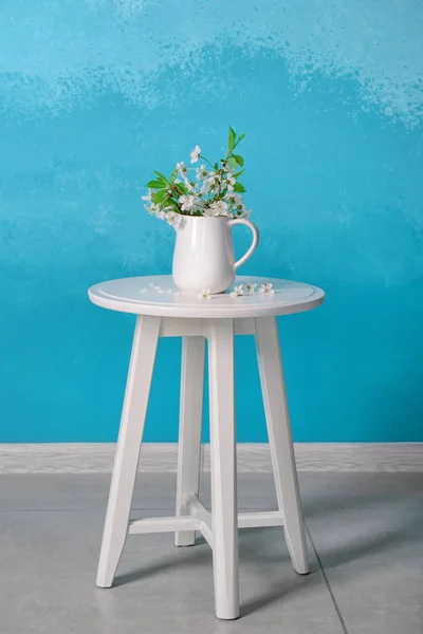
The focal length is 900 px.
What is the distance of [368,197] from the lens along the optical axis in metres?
2.59

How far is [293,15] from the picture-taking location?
250cm

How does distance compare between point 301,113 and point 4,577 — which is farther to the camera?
point 301,113

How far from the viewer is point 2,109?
8.23 ft

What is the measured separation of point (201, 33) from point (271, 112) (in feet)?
0.96

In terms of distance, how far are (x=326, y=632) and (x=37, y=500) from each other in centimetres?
99

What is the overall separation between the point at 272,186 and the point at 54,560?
1.20 m

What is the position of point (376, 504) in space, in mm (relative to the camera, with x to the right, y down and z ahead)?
(446, 506, 2426)

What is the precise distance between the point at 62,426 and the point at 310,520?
31.3 inches

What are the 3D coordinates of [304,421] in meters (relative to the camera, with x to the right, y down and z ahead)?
(0.27, 0.31, 2.66)

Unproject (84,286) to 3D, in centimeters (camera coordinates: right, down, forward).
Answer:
(-37, -9, 259)

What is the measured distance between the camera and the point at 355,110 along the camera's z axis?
8.38 feet

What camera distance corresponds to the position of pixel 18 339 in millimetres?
2604

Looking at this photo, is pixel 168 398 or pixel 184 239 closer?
pixel 184 239

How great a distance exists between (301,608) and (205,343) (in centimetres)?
68

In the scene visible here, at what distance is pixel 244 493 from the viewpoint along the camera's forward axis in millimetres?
2492

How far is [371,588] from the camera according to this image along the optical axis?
190 cm

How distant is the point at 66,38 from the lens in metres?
2.49

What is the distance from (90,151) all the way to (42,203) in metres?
0.20

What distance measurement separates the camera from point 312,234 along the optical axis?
102 inches
